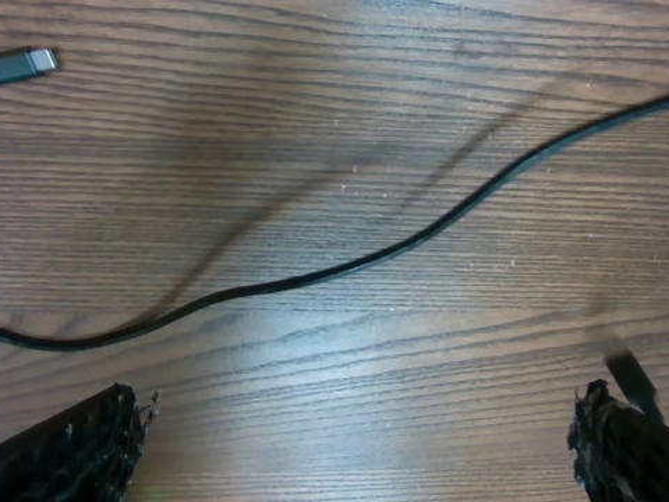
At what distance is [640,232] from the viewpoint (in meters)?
0.228

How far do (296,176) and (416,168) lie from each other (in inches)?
2.24

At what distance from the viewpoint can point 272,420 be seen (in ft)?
0.907

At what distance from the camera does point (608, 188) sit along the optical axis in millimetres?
218

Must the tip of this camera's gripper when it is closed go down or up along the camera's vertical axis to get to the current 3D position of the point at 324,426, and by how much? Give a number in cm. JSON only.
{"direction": "down", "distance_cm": 7.4}

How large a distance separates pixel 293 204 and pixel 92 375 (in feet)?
0.502

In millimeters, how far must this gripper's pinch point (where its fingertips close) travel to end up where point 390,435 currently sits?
208

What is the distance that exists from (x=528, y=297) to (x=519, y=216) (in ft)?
0.162

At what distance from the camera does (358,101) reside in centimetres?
20.1

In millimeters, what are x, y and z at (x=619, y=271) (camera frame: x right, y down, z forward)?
(157, 11, 238)

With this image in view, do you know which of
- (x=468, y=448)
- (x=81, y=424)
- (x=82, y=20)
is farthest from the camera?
(x=468, y=448)

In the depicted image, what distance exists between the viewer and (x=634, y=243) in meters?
0.230

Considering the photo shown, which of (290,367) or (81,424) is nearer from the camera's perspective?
(81,424)

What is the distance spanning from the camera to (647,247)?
232mm

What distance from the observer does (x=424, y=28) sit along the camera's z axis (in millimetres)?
189

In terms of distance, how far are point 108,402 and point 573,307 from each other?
238mm

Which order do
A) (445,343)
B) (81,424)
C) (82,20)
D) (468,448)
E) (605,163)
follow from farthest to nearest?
(468,448), (445,343), (605,163), (82,20), (81,424)

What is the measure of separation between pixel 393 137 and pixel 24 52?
15.7 cm

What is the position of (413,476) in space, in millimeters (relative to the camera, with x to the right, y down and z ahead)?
(53, 151, 299)

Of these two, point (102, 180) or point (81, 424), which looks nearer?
point (81, 424)

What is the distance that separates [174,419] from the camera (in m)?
0.275

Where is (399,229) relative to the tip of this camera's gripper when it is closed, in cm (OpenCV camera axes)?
(2.7, -4.5, 13.2)

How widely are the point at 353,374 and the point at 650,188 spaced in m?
0.187

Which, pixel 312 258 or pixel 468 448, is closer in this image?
pixel 312 258

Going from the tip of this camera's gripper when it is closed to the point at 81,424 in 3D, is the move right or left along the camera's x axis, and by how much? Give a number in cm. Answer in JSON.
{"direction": "left", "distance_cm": 4.9}

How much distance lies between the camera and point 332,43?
192mm

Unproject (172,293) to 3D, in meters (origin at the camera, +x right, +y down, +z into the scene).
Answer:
(-0.083, 0.022, 0.240)
